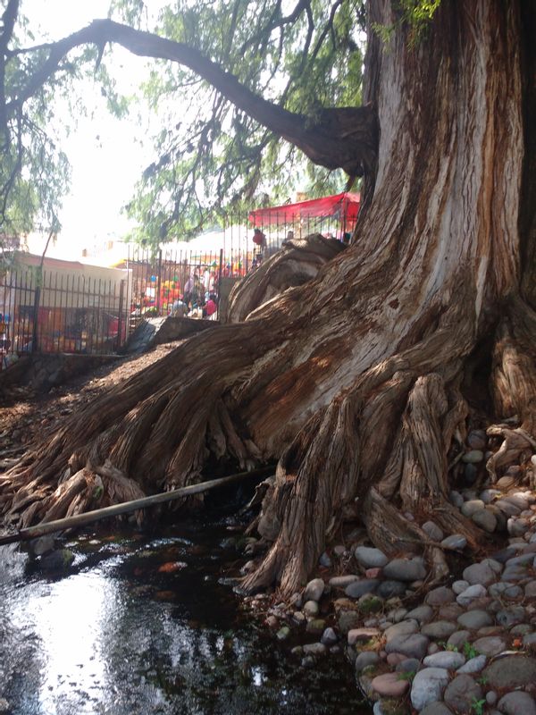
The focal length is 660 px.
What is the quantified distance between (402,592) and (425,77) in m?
5.69

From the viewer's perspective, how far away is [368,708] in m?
3.01

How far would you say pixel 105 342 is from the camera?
12562 mm

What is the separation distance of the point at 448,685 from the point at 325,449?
2226mm

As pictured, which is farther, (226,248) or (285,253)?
(226,248)

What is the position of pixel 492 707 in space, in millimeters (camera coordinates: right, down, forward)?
(890, 1386, 2629)

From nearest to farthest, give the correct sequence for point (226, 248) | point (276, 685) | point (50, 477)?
point (276, 685)
point (50, 477)
point (226, 248)

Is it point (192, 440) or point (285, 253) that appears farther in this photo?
point (285, 253)

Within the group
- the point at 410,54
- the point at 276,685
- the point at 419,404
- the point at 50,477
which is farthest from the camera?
the point at 410,54

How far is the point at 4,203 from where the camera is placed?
895 cm

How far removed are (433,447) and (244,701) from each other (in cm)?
240

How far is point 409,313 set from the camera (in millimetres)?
6711

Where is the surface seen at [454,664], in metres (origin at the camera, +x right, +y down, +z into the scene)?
(0.83, 1.37, 2.97)

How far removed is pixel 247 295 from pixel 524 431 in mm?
4189

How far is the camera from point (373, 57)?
820 cm

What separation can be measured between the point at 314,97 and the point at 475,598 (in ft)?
22.0

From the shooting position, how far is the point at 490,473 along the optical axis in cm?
487

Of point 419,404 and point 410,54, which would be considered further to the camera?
point 410,54

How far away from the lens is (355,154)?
828 cm

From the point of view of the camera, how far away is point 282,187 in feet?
39.3

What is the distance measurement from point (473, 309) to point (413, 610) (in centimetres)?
366

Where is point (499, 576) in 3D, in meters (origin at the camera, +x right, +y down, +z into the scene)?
(1.29, 1.22, 3.70)

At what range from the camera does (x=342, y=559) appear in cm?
435
